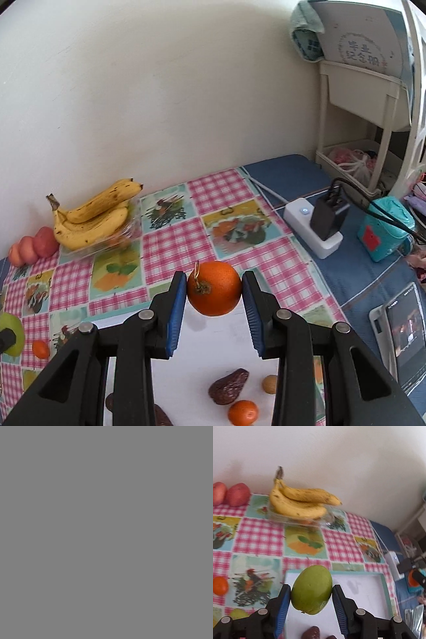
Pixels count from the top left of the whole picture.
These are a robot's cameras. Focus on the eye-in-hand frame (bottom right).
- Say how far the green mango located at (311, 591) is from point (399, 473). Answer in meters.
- Just about 0.557 meters.
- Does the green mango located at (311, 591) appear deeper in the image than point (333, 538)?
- no
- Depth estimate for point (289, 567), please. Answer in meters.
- Roughly 0.278 meters.
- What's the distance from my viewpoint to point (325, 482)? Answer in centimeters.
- 43.6 centimeters, roughly.
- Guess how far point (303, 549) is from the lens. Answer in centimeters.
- About 32.2 centimeters from the camera.
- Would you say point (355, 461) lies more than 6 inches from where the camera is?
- yes
